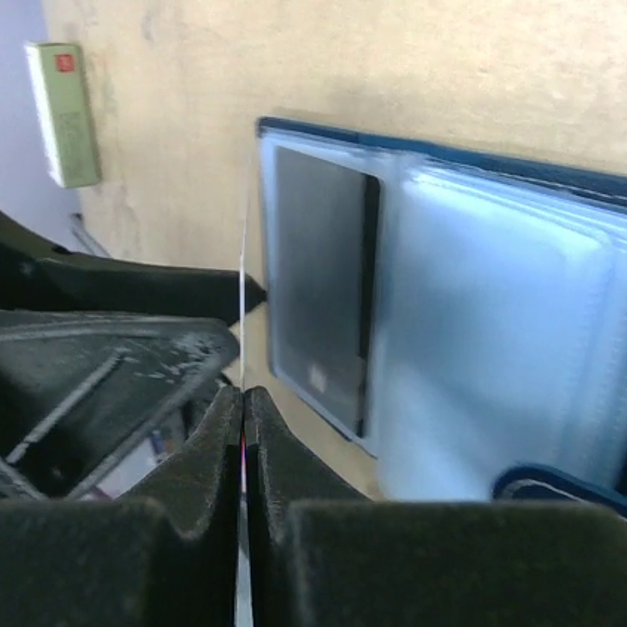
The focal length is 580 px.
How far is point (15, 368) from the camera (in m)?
0.177
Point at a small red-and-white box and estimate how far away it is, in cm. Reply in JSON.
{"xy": [64, 114], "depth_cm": 47.1}
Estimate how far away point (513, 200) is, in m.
0.111
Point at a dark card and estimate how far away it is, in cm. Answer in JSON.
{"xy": [320, 285], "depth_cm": 18.7}
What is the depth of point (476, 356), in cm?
13.0
